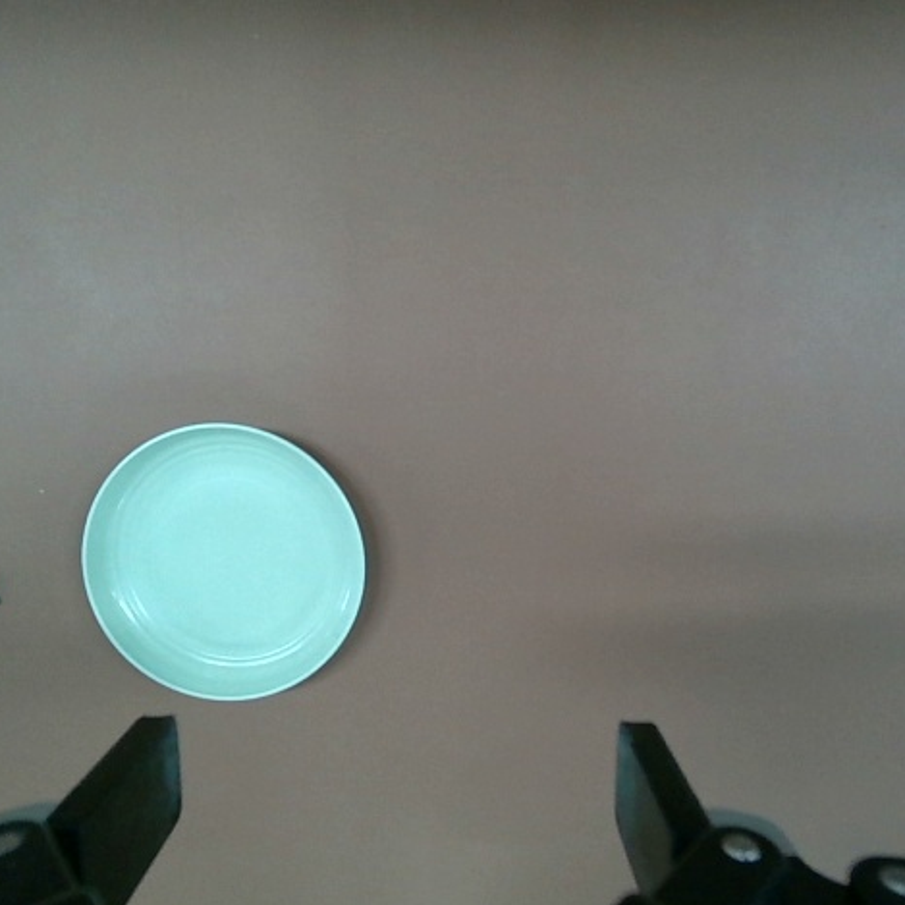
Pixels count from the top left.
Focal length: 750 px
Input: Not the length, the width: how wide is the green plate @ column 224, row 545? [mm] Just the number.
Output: 199
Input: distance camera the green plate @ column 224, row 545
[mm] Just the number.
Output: 541
